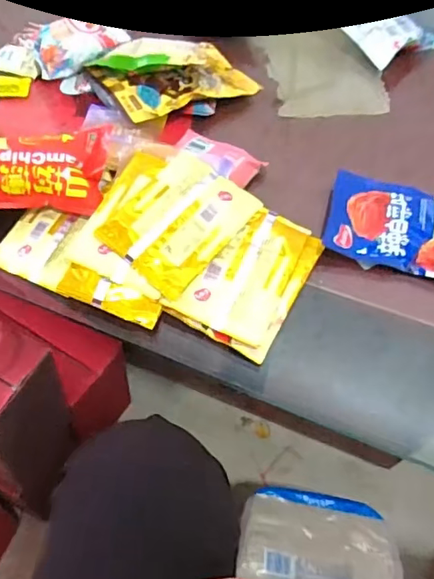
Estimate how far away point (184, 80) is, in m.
0.611
